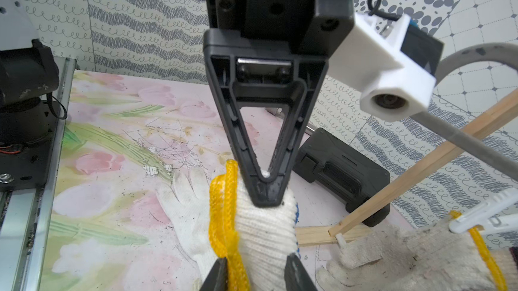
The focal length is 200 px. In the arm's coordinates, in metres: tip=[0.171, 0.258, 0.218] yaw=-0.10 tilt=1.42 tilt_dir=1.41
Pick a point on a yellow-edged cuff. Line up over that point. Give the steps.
Yellow-edged cuff: at (228, 226)
Where the gripper would land: (255, 267)
Gap right in the image ≈ -0.017 m
Gap up in the image ≈ 0.010 m
Image right, in the arm's axes = (cos(yaw), sin(yaw)) = (cos(-0.10), sin(-0.10)) = (0.995, -0.100)
Image up, in the arm's axes = (-sin(yaw), cos(yaw)) = (0.100, 0.995)
Move = gap right × image right + gap up × image up = -0.017 × (0.995, -0.100) + 0.010 × (0.100, 0.995) = (-0.016, 0.012) m
Goal = tip + move = (0.171, 0.258) + (-0.016, 0.012) = (0.155, 0.270) m
Length of the move = √((-0.016)² + 0.012²) = 0.02000 m
Already lined up (within 0.02 m)? 0.02000 ≥ 0.02, so no
